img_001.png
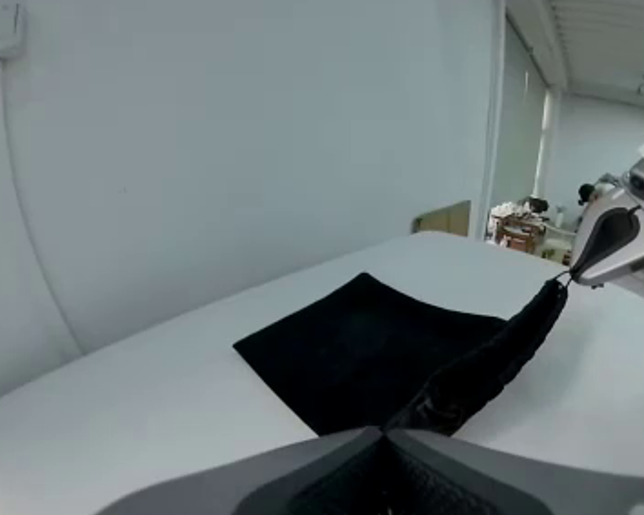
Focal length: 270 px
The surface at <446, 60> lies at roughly 945 millimeters from the camera.
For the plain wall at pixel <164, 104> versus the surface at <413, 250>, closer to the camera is the plain wall at pixel <164, 104>.
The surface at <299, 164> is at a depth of 656 millimeters.
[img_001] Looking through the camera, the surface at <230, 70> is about 495 millimeters away.
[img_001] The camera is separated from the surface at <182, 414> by 264 millimeters.
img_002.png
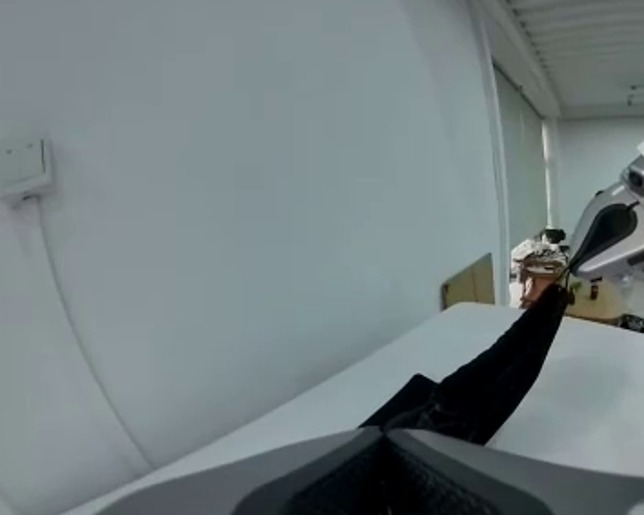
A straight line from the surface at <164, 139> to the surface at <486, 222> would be 1494 millimeters long.
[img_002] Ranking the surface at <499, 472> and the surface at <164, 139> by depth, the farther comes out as the surface at <164, 139>.
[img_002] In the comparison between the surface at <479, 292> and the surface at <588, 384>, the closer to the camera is the surface at <588, 384>.
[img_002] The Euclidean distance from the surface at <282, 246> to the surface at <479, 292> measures 1166 millimeters.
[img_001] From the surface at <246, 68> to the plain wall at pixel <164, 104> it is 180 millimeters.
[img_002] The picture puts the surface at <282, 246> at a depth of 612 millimeters.
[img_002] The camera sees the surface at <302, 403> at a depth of 467 millimeters.
